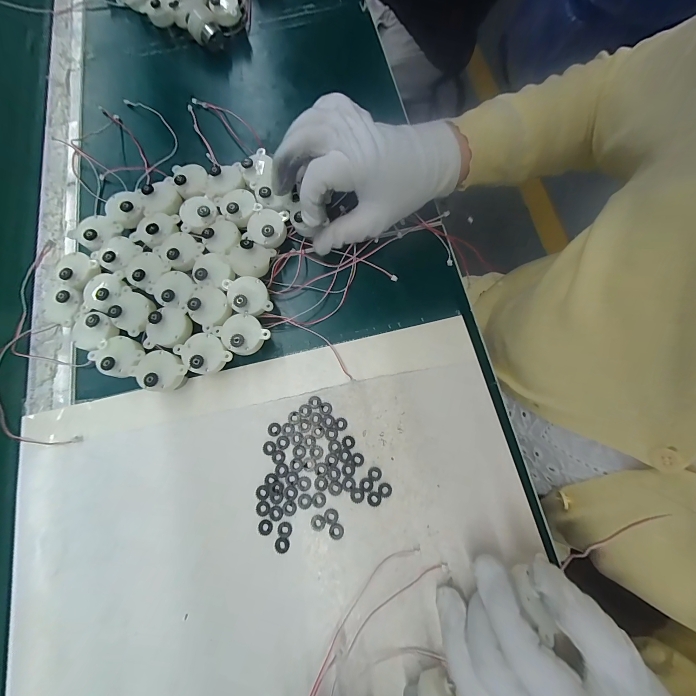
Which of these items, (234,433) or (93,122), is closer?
(234,433)

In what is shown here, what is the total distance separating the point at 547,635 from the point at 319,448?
17.2 cm

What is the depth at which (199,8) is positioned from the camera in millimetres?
329

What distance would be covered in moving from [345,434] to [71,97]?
484 mm

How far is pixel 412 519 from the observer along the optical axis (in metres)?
0.228

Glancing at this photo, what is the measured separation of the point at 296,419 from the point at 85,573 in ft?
0.603

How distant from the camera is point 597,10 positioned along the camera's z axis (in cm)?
83.8

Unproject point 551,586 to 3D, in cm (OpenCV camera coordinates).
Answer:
(11.2, 13.2, 17.0)

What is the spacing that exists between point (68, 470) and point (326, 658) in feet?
0.776

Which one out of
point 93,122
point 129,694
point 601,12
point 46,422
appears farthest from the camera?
point 601,12

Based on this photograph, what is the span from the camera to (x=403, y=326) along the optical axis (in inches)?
10.62

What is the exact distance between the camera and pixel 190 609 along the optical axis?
219 millimetres

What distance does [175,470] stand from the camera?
0.241 m

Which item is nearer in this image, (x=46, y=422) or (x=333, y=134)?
(x=333, y=134)

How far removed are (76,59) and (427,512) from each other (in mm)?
615

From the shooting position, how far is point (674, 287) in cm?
15.5

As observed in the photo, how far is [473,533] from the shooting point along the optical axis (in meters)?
0.221

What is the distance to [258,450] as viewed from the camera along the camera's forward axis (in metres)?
0.244

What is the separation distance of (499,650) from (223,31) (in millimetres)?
613

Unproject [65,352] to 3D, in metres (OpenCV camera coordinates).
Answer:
(-0.250, 0.004, 0.272)

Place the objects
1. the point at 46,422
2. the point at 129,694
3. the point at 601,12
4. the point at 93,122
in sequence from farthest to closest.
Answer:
the point at 601,12 > the point at 93,122 > the point at 46,422 > the point at 129,694

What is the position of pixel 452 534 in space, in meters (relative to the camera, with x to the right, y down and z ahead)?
(0.076, 0.135, 0.222)

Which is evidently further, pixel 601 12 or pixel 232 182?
pixel 601 12
